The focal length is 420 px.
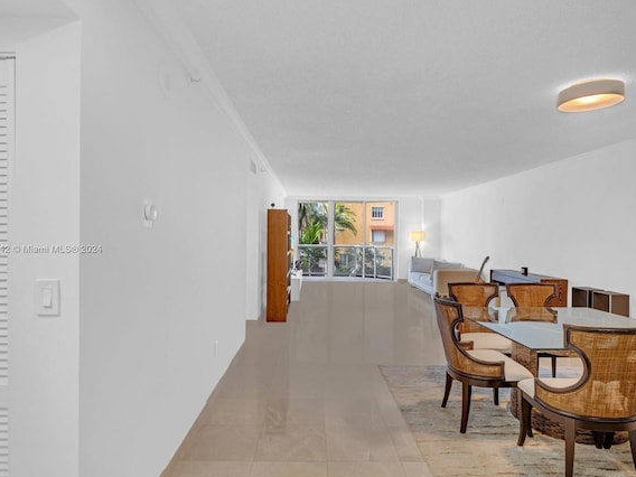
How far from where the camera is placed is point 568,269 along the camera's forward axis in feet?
20.0

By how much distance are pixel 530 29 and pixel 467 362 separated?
2.15 meters

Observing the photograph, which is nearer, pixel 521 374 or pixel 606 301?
pixel 521 374

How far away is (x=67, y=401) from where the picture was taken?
1.48 m

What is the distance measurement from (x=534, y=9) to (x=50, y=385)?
2731 millimetres

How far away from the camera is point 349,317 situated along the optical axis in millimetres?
7019

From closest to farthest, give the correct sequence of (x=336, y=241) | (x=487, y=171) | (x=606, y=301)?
(x=606, y=301), (x=487, y=171), (x=336, y=241)

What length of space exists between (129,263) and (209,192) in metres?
1.50

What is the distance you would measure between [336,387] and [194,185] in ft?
7.31

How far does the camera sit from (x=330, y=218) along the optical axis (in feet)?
40.2

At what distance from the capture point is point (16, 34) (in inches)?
58.4

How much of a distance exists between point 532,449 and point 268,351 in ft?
9.81

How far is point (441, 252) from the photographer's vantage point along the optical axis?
39.4 ft

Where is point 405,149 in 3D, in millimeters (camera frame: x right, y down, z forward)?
(1164, -1177, 5588)

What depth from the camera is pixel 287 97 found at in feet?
11.6

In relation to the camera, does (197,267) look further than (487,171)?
No

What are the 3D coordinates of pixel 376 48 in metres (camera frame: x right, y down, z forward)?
(0.36, -1.16, 2.61)

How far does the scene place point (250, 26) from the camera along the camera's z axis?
233 centimetres

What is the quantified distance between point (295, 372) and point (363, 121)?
104 inches

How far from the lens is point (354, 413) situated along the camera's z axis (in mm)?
3275

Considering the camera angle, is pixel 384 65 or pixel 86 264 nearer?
pixel 86 264

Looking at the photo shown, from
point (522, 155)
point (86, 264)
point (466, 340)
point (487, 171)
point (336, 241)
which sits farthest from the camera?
point (336, 241)

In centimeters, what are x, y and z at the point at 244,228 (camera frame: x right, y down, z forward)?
(-86, -11, 490)
